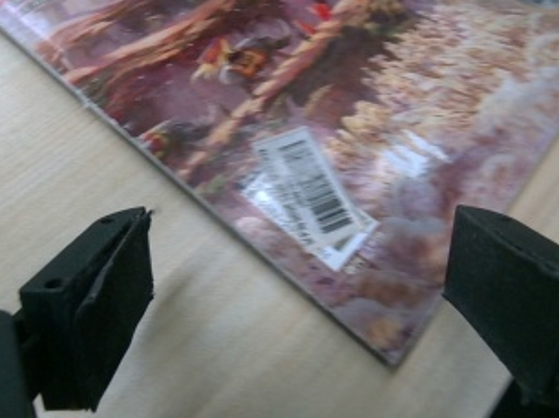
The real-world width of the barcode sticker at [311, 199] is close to 1.9 centimetres.
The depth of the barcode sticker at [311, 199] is 11.6 centimetres.
